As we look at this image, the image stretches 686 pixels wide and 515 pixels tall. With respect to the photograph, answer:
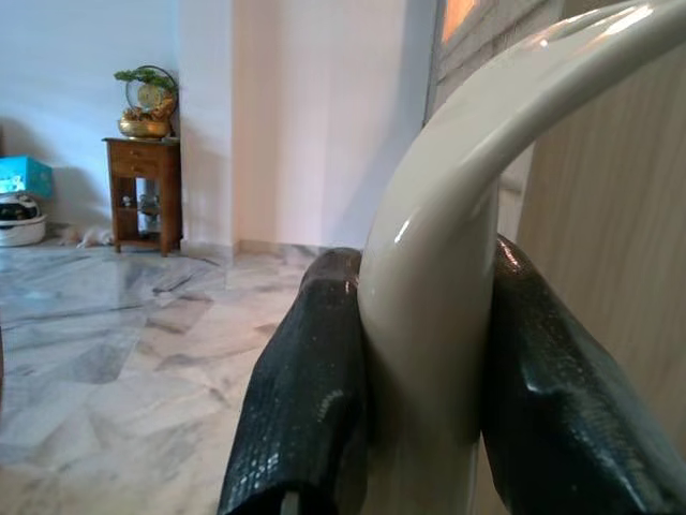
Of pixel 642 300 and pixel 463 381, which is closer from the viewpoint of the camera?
pixel 463 381

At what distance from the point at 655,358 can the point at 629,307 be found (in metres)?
0.124

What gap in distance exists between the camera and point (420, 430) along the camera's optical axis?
2.75 inches

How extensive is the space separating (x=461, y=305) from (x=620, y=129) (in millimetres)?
863

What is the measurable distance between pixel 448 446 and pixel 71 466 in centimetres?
137.3

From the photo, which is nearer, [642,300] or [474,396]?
[474,396]

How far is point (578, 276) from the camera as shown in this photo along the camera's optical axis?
0.824 meters

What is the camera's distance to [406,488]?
74 millimetres

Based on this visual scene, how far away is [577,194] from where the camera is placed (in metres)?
0.787

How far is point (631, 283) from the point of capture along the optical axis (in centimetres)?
81.9

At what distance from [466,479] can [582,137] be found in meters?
0.829

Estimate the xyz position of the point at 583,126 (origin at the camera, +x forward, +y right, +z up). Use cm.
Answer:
(75.5, 41.9, 22.1)

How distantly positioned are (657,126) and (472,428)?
0.895m

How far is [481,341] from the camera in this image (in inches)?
2.60

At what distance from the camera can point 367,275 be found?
64 mm

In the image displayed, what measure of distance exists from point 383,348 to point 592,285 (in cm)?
89.5

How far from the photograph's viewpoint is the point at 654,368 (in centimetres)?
85.6

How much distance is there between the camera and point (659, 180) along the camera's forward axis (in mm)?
774

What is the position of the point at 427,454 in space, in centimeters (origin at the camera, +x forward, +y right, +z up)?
(7.2, 1.4, -3.4)

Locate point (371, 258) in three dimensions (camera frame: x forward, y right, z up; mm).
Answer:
(64, 4, -1)
